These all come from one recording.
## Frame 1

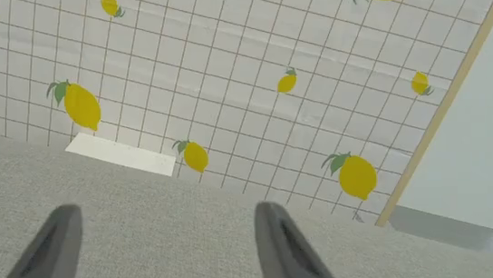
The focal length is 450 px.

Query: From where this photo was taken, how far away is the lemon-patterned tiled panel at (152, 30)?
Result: 83.2 centimeters
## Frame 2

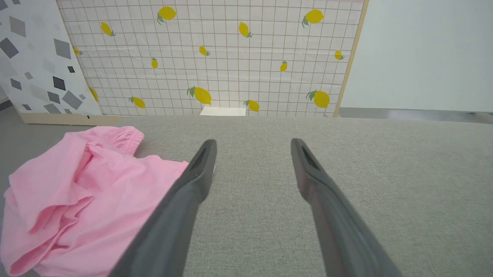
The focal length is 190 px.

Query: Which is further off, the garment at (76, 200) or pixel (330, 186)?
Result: The garment at (76, 200)
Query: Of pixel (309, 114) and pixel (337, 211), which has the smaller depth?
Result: Pixel (337, 211)
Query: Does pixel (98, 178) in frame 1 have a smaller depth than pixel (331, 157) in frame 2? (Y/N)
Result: N
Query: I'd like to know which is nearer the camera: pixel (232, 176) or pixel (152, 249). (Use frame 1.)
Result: Pixel (152, 249)
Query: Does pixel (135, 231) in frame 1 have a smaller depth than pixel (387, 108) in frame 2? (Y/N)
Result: Y
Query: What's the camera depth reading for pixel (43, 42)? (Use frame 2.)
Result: 80.6 centimeters
